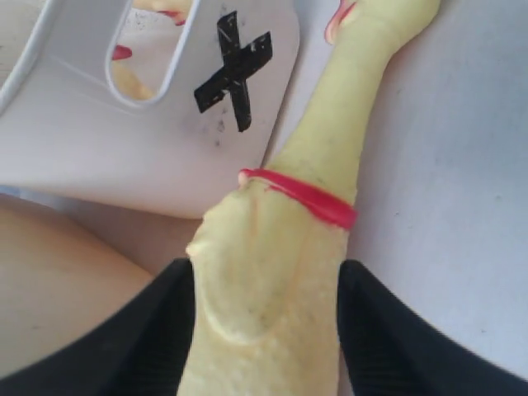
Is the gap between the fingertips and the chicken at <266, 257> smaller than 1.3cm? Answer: no
